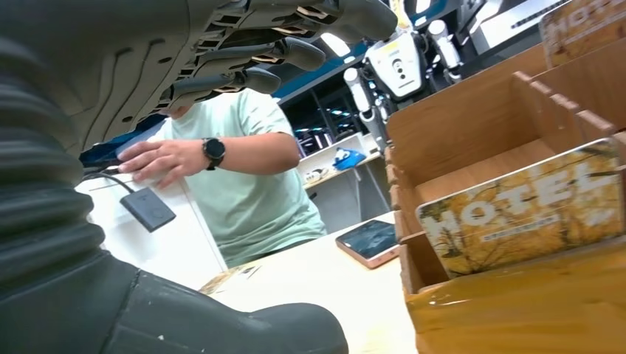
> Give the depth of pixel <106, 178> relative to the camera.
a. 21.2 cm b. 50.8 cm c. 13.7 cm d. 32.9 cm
b. 50.8 cm
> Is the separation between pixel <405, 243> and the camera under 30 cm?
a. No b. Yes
b. Yes
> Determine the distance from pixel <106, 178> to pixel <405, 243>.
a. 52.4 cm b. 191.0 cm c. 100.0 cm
a. 52.4 cm
